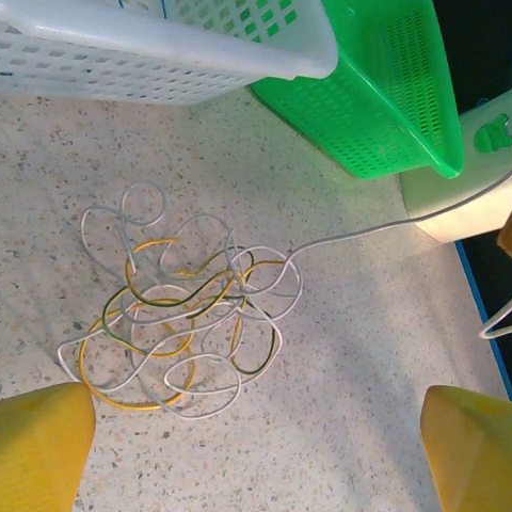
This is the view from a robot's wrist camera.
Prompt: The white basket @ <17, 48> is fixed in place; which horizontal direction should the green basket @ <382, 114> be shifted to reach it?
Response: Left.

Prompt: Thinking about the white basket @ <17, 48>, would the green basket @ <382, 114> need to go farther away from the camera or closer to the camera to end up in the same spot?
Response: Closer.

